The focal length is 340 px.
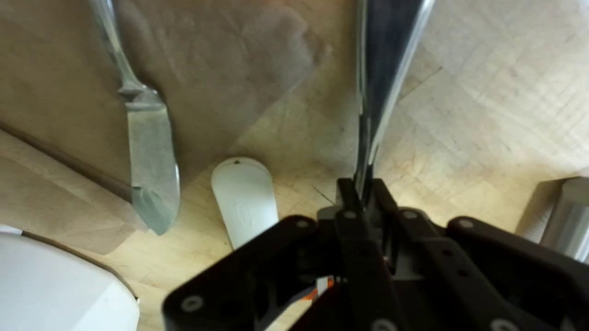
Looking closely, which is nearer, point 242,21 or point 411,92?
point 242,21

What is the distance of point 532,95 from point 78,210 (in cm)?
23.0

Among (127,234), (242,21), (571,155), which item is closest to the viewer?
(242,21)

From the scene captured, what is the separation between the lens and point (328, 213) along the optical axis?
0.14 meters

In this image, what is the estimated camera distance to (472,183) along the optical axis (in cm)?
17.9

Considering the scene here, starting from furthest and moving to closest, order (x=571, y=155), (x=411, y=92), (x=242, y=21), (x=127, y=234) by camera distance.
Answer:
(x=127, y=234), (x=571, y=155), (x=411, y=92), (x=242, y=21)

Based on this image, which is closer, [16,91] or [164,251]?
[16,91]

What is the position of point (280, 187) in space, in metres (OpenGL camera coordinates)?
(-0.009, -0.011, -0.181)

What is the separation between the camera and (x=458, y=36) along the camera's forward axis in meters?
0.12

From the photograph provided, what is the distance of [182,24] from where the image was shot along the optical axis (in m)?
0.12

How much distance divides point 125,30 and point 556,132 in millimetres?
183

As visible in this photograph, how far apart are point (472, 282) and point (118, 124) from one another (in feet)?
0.48

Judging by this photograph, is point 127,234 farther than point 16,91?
Yes

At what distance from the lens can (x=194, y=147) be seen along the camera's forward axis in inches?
6.23

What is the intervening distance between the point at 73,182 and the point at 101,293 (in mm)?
102

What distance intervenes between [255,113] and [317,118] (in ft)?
0.09

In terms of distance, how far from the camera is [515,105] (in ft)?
0.47

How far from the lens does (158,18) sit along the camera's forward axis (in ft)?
0.37

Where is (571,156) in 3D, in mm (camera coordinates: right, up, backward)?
(133, 5, -164)

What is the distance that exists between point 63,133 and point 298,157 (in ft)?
0.35

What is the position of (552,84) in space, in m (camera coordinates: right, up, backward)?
(0.102, 0.033, -0.135)

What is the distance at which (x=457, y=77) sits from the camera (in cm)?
13.3

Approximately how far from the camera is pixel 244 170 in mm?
157
